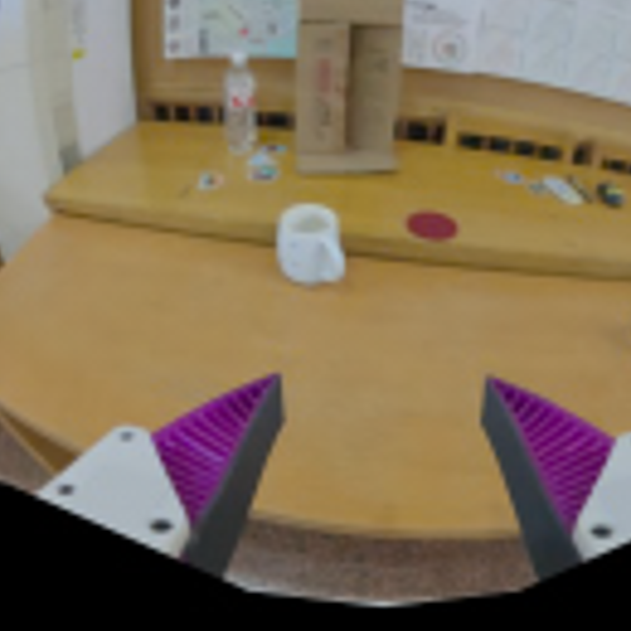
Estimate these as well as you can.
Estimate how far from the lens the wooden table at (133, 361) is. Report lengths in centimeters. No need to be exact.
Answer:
54 cm, roughly.
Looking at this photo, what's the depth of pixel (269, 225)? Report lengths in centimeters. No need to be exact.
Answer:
Roughly 70 cm from the viewpoint.
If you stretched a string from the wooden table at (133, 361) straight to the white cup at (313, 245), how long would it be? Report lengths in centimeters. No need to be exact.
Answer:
Best guess: 30 cm.
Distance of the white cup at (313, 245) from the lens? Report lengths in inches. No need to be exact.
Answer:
It's about 23 in away.
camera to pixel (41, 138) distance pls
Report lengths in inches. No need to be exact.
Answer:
It's about 29 in away.
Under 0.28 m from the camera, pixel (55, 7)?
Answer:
no
